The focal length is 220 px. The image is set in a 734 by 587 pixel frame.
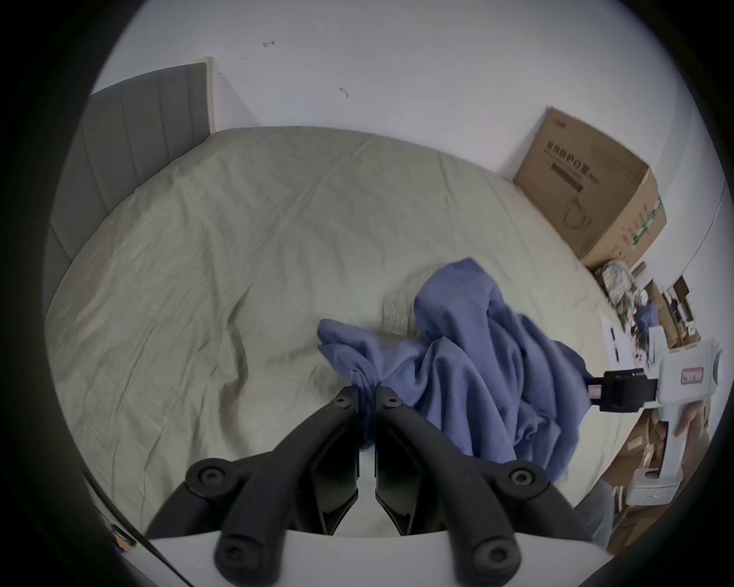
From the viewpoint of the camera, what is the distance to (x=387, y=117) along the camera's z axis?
70.2cm

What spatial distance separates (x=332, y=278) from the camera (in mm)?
258

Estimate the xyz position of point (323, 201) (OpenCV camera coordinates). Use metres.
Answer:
(-0.077, -0.160, 0.351)

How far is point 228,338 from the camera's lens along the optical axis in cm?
18.7

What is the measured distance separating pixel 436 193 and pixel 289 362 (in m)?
0.474

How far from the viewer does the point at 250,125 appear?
666 millimetres

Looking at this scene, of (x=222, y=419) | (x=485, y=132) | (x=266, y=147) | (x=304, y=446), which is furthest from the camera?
(x=485, y=132)

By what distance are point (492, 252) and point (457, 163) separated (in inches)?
22.94

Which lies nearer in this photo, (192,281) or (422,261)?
(192,281)

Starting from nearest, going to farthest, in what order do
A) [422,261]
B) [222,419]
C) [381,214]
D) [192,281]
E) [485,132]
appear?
[222,419], [192,281], [422,261], [381,214], [485,132]

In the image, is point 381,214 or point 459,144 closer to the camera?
point 381,214

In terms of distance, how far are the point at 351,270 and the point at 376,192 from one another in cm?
22.6

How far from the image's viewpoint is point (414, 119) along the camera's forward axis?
0.704 meters

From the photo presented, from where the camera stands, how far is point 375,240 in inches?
12.38

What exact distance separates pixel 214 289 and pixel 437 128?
1001mm

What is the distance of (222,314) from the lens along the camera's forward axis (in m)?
0.200

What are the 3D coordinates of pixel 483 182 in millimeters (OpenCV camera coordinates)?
(426, -413, 656)

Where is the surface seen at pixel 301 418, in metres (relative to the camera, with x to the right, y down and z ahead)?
(-0.058, 0.108, 0.164)

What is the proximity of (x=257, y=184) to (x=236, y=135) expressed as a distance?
0.518 meters

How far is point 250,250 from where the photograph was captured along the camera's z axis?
25.7 cm

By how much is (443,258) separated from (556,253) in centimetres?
47.9

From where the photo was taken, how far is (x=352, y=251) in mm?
291

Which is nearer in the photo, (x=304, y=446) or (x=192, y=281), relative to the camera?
(x=304, y=446)
